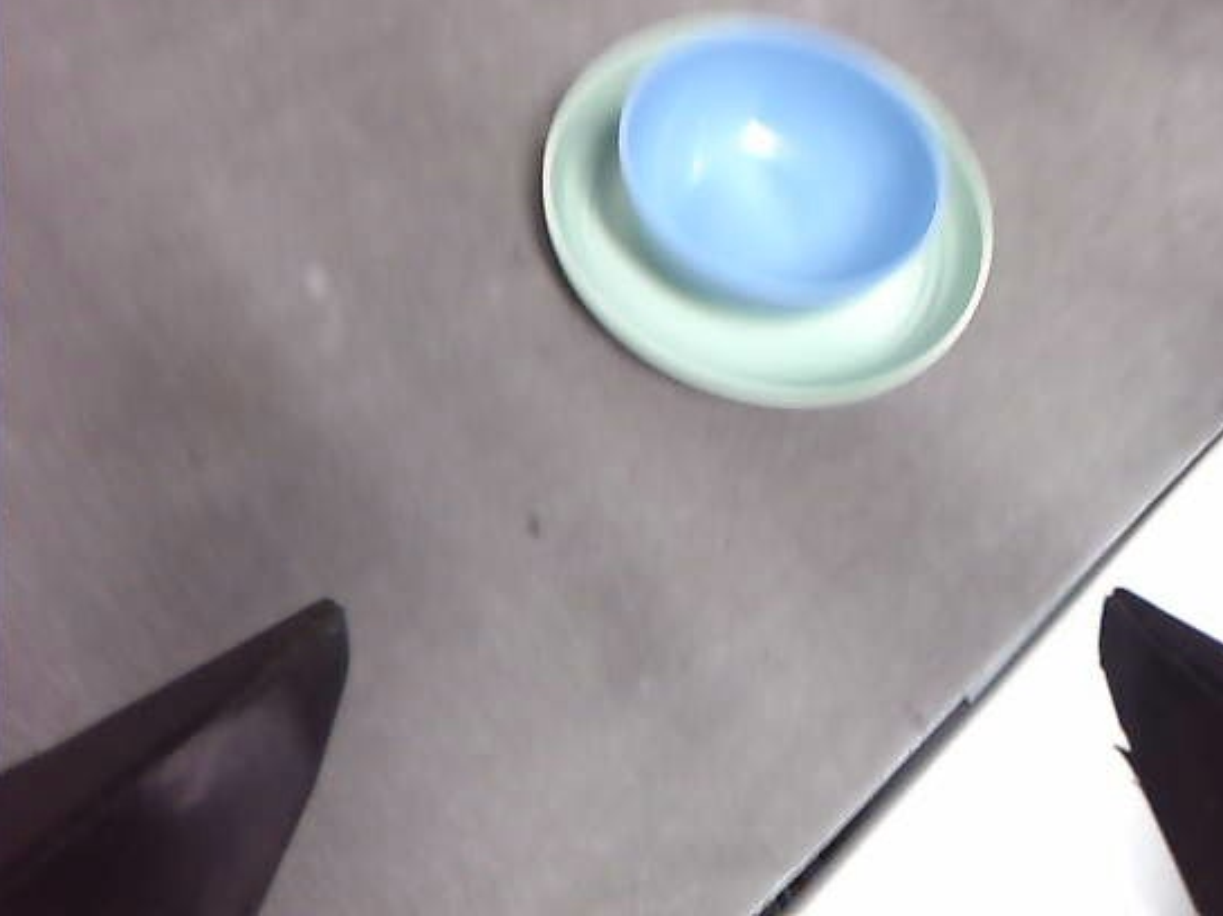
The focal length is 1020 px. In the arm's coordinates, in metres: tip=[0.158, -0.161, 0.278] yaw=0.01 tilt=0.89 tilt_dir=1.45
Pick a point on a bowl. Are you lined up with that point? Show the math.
Bowl: at (777, 165)
Spot straight below the gripper: (612, 844)
Gap right in the picture ~ 0.059 m
Gap up in the picture ~ 0.287 m
Picture right, in the arm's axes = (cos(yaw), sin(yaw)) = (cos(0.01), sin(0.01)) = (1.000, 0.010)
Picture up, in the arm's axes = (-sin(yaw), cos(yaw)) = (-0.010, 1.000)
Move = gap right * picture right + gap up * picture up = 0.059 * (1.000, 0.010) + 0.287 * (-0.010, 1.000) = (0.056, 0.288) m
Goal = tip + move = (0.158, -0.161) + (0.056, 0.288) = (0.214, 0.127) m
Length of the move = sqrt(0.056**2 + 0.288**2) = 0.293 m
Lined up (within 0.02 m)? 0.293 >= 0.02, so no
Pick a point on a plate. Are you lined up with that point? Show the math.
Plate: at (889, 335)
Spot straight below the gripper: (612, 844)
Gap right in the picture ~ 0.109 m
Gap up in the picture ~ 0.204 m
Picture right, in the arm's axes = (cos(yaw), sin(yaw)) = (cos(0.01), sin(0.01)) = (1.000, 0.010)
Picture up, in the arm's axes = (-sin(yaw), cos(yaw)) = (-0.010, 1.000)
Move = gap right * picture right + gap up * picture up = 0.109 * (1.000, 0.010) + 0.204 * (-0.010, 1.000) = (0.107, 0.205) m
Goal = tip + move = (0.158, -0.161) + (0.107, 0.205) = (0.265, 0.044) m
Length of the move = sqrt(0.107**2 + 0.205**2) = 0.231 m
Lined up (within 0.02 m)? 0.231 >= 0.02, so no
